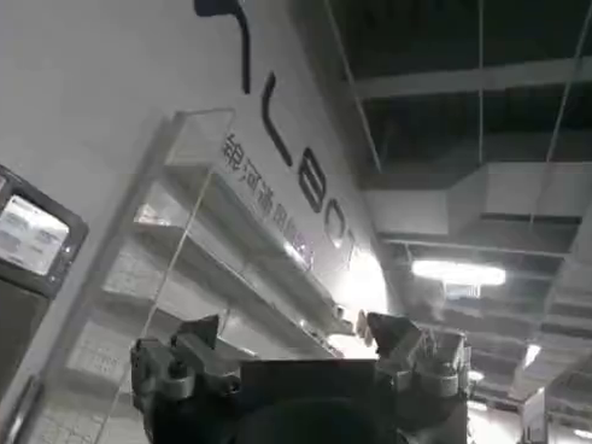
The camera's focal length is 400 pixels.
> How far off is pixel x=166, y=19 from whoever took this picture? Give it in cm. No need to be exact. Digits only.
185
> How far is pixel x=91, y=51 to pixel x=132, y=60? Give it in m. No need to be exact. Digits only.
0.20
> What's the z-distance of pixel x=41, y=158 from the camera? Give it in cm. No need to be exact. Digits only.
136
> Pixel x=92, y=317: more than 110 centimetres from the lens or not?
yes
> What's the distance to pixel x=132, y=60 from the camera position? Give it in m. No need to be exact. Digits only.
1.68
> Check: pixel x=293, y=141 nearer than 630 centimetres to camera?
yes
